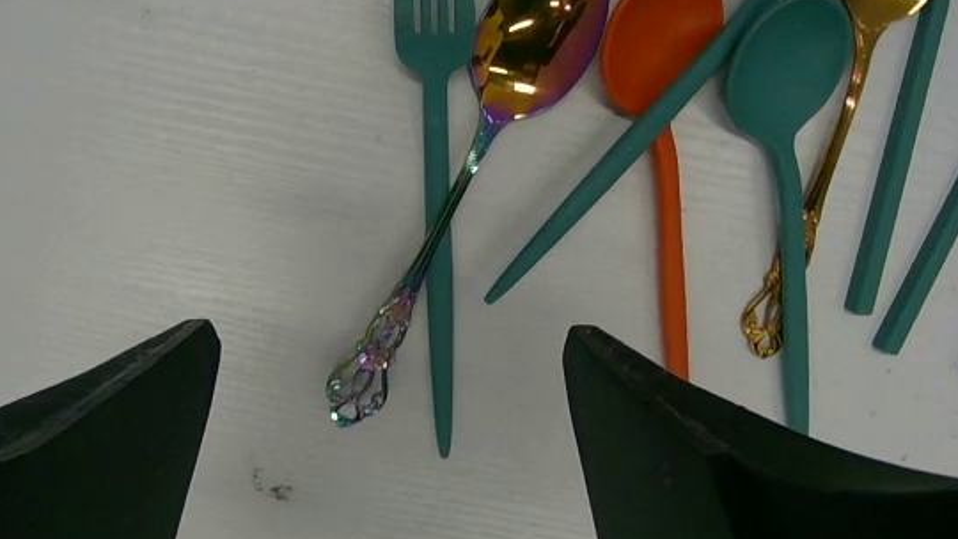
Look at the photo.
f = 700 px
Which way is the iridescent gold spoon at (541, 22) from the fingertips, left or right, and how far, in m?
I'd say 0.039m right.
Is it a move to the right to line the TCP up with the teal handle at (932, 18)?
yes
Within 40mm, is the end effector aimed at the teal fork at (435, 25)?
yes
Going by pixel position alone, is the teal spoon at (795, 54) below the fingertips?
No.
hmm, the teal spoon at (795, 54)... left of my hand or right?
Easy: right.
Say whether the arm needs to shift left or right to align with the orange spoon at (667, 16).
Right!
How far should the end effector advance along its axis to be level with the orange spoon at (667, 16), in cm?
Roughly 9.5cm.
